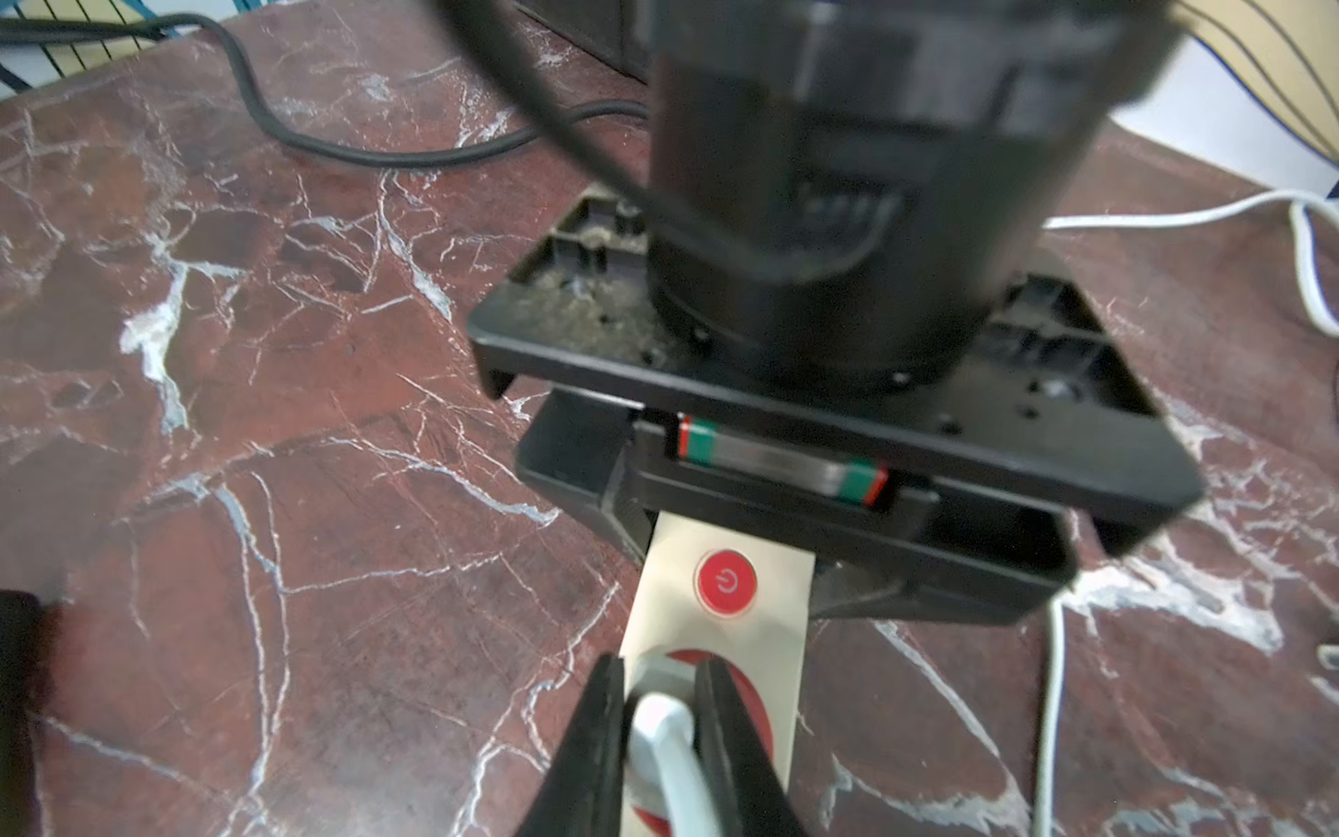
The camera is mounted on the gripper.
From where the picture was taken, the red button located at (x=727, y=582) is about 128mm away.
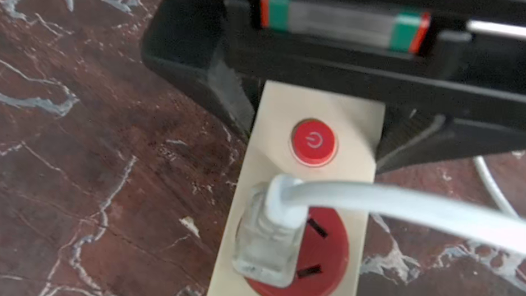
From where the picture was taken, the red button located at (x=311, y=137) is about 136mm away.
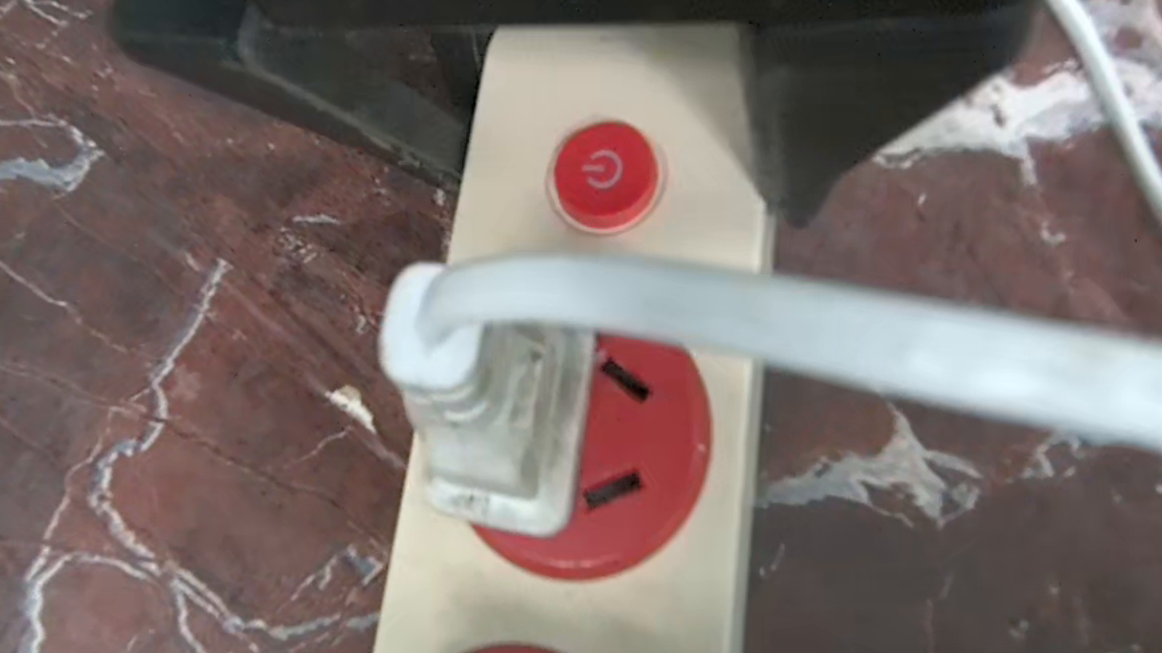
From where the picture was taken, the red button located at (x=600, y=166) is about 133mm away.
